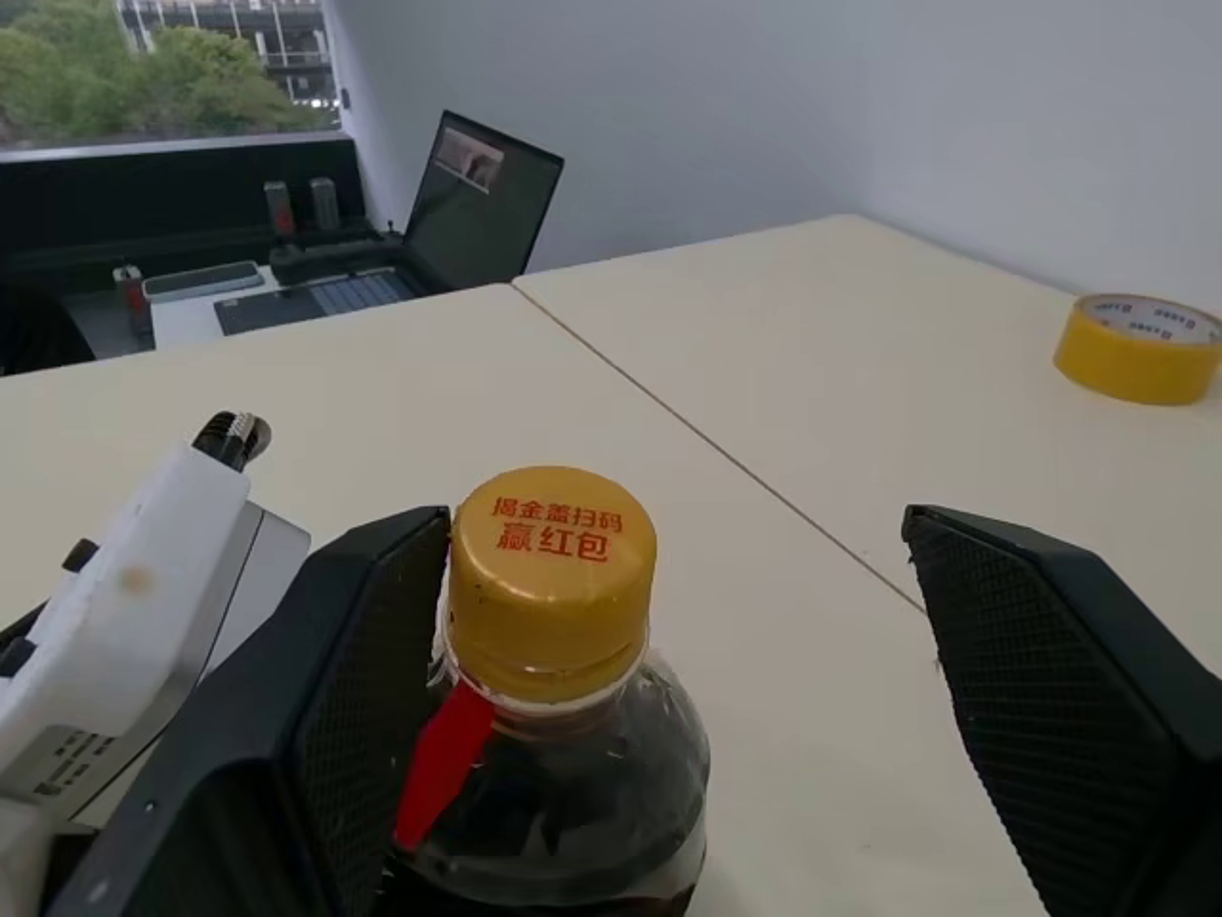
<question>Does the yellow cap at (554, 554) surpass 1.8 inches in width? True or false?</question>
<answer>False</answer>
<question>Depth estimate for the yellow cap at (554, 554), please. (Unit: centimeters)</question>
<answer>9.2 centimeters</answer>
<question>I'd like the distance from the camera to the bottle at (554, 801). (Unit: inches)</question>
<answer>4.2 inches</answer>
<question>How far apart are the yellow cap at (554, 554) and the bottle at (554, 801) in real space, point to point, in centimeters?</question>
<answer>4.0 centimeters</answer>
